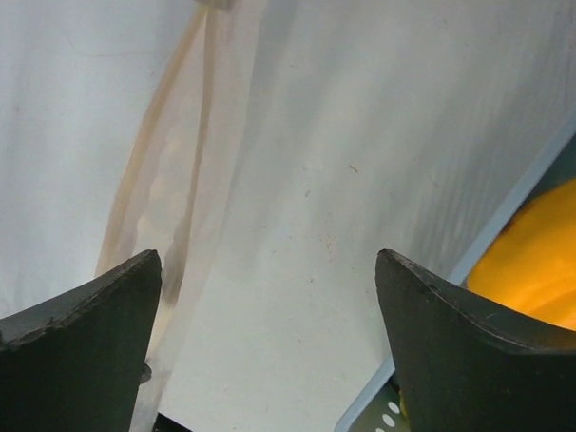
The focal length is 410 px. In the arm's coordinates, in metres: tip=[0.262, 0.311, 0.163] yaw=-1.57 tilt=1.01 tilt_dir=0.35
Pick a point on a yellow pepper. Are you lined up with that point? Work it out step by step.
Yellow pepper: pixel (572, 267)
Spot straight below the gripper: (372, 245)
Gap right in the picture ~ 0.102 m
Gap up in the picture ~ -0.005 m
Picture right, in the arm's axes = (cos(yaw), sin(yaw)) = (cos(-1.57), sin(-1.57)) = (0.001, -1.000)
Picture up, in the arm's axes = (-sin(yaw), cos(yaw)) = (1.000, 0.001)
Move = gap right * picture right + gap up * picture up = 0.102 * (0.001, -1.000) + (-0.005) * (1.000, 0.001) = (-0.005, -0.102) m
New position = tip + move = (0.262, 0.311) + (-0.005, -0.102) = (0.257, 0.209) m
Distance to move = sqrt((-0.005)**2 + (-0.102)**2) = 0.102 m
Lined up (within 0.02 m)? 0.102 >= 0.02, so no
